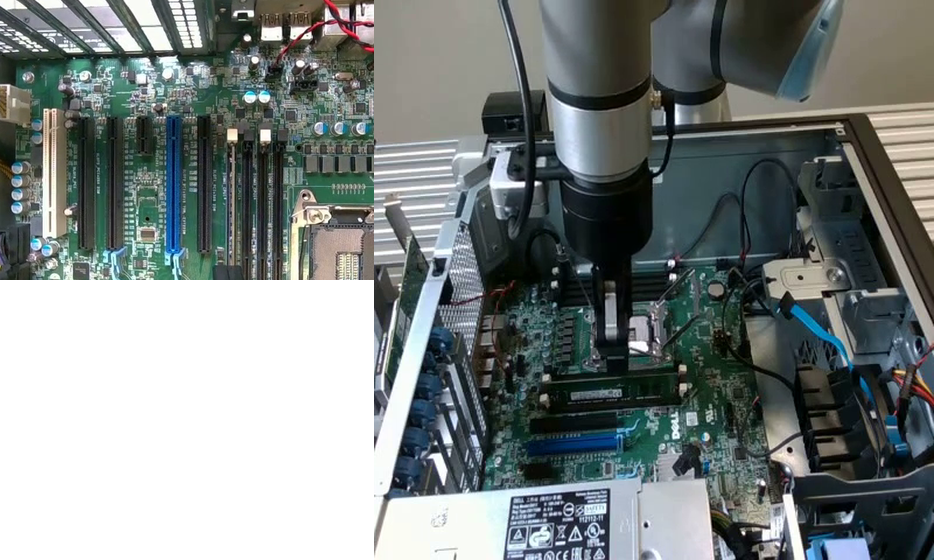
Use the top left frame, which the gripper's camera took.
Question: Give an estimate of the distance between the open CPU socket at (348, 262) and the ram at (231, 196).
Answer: 89 millimetres

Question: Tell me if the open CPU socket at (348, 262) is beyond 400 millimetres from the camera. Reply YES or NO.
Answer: NO

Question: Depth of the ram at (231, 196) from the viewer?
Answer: 199 millimetres

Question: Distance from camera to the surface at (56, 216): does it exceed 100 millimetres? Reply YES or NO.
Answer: YES

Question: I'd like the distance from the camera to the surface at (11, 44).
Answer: 200 millimetres

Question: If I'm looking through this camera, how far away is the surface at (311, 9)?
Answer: 184 millimetres

